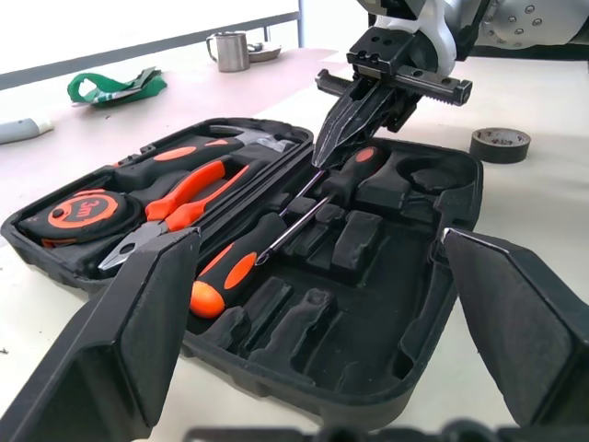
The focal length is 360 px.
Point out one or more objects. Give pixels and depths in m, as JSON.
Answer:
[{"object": "dark tape roll", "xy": [499, 142], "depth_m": 0.344}]

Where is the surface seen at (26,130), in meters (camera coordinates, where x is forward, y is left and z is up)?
(0.461, 0.341, 0.118)

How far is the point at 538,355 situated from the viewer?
0.064 m

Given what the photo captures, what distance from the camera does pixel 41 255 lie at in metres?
0.205

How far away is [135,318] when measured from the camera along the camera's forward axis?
2.50 inches

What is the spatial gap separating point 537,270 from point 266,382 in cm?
10.3

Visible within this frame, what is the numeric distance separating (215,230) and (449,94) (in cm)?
16.1

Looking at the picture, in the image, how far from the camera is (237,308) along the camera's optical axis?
0.175 m

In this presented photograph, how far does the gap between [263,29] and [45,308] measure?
1332mm

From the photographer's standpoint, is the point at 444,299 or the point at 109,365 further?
the point at 444,299

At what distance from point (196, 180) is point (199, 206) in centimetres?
4.1

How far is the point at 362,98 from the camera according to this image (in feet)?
0.816

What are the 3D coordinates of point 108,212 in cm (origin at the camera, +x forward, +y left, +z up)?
(24.1, 12.3, 0.7)

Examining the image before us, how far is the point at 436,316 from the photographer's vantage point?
0.165 m

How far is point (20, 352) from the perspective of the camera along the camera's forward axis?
0.190 meters

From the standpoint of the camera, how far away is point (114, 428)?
0.208 feet

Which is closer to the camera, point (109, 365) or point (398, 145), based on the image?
point (109, 365)
